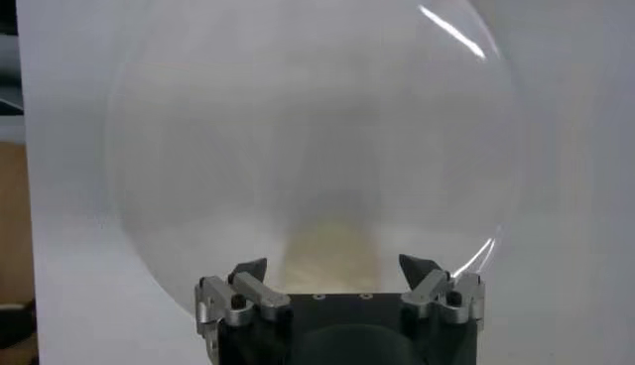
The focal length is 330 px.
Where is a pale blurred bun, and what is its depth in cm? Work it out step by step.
Pixel: (332, 256)
Edges: (285, 256), (377, 256)
Size in the image = 377 - 285 = 92 px
Real size ≈ 7.7 cm
Depth = focal length * real size / size in the image = 330 * 7.7 / 92 = 27.6 cm
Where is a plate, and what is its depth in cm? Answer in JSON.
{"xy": [199, 129], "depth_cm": 25.1}
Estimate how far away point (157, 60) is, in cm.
23.5
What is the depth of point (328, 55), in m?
0.260
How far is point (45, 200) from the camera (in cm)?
24.6
